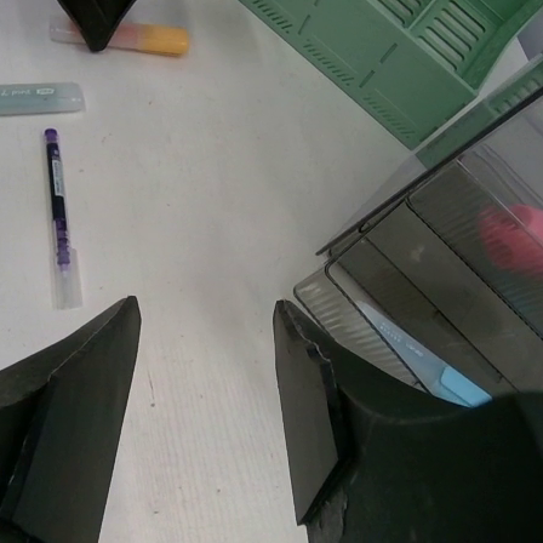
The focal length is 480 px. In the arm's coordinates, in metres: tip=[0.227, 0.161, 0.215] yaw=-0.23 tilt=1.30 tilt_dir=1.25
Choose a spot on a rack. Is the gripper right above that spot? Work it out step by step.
Rack: at (383, 34)
Where the gripper would land: (123, 388)
Gap right in the picture: about 0.185 m
Gap up in the picture: about 0.300 m
Picture right, in the arm's axes = (cos(yaw), sin(yaw)) = (cos(-0.23), sin(-0.23)) = (0.974, -0.228)
Picture up, in the arm's axes = (-sin(yaw), cos(yaw)) = (0.228, 0.974)
Move = gap right * picture right + gap up * picture up = 0.185 * (0.974, -0.228) + 0.300 * (0.228, 0.974) = (0.249, 0.250) m
Goal = tip + move = (0.227, 0.161) + (0.249, 0.250) = (0.476, 0.411) m
Distance to move = sqrt(0.249^2 + 0.250^2) = 0.353 m
Lined up (within 0.02 m)? 0.353 >= 0.02, so no
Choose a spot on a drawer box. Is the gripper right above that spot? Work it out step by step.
Drawer box: at (516, 263)
Where the gripper would land: (123, 388)
Gap right in the picture: about 0.209 m
Gap up in the picture: about 0.066 m
Picture right, in the arm's axes = (cos(yaw), sin(yaw)) = (cos(-0.23), sin(-0.23)) = (0.974, -0.228)
Picture up, in the arm's axes = (-sin(yaw), cos(yaw)) = (0.228, 0.974)
Move = gap right * picture right + gap up * picture up = 0.209 * (0.974, -0.228) + 0.066 * (0.228, 0.974) = (0.219, 0.017) m
Goal = tip + move = (0.227, 0.161) + (0.219, 0.017) = (0.446, 0.178) m
Distance to move = sqrt(0.219^2 + 0.017^2) = 0.220 m
Lined up (within 0.02 m)? 0.220 >= 0.02, so no
